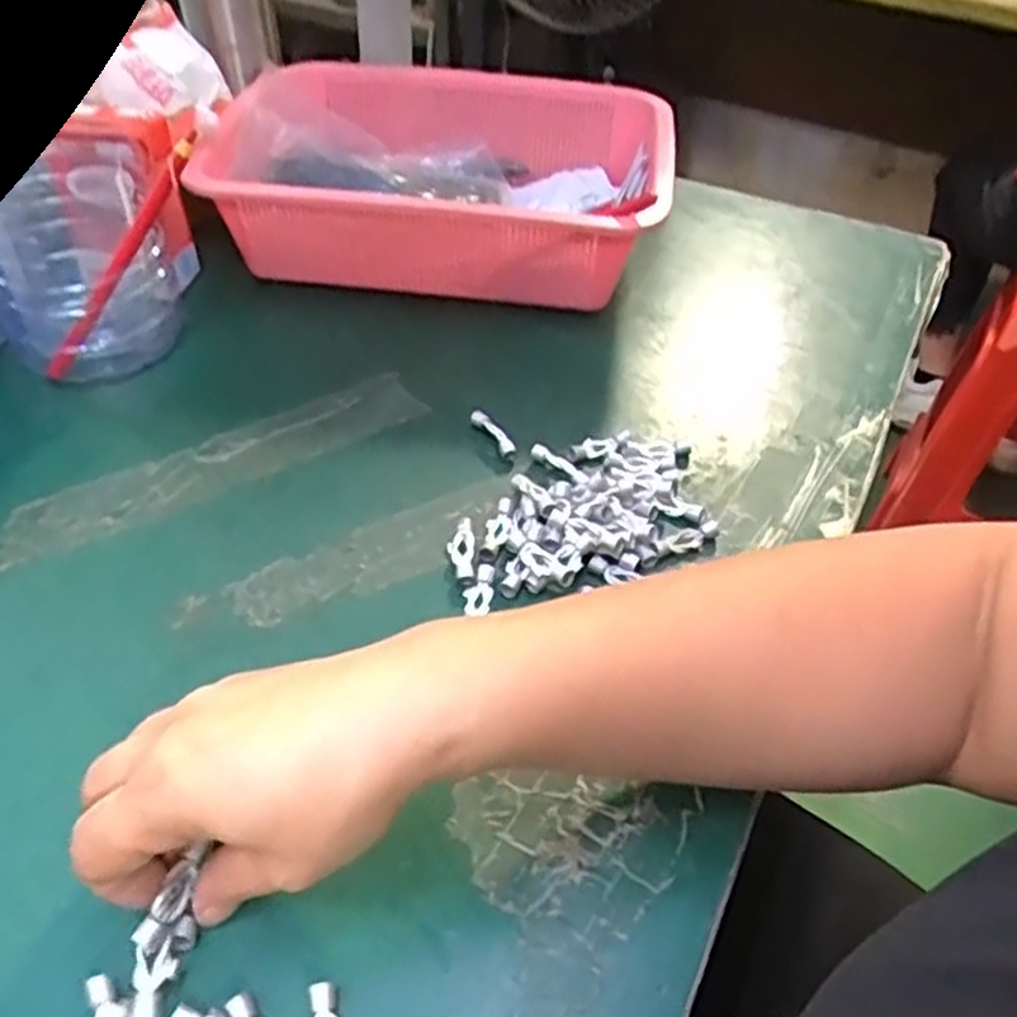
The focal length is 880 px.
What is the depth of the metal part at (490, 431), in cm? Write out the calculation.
Edge pixels: (472, 410), (513, 455)
Real span ≈ 3.4 cm
Span in pixels = √((513 - 472)² + (455 - 410)²) = 61 px
Depth = focal length · real span / span in pixels = 880 · 3.4 / 61 = 49.0 cm
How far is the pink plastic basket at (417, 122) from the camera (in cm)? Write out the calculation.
Edge pixels: (193, 156), (672, 206)
Real span ≈ 32.8 cm
Span in pixels = √((672 - 193)² + (206 - 156)²) = 482 px
Depth = focal length · real span / span in pixels = 880 · 32.8 / 482 = 59.9 cm
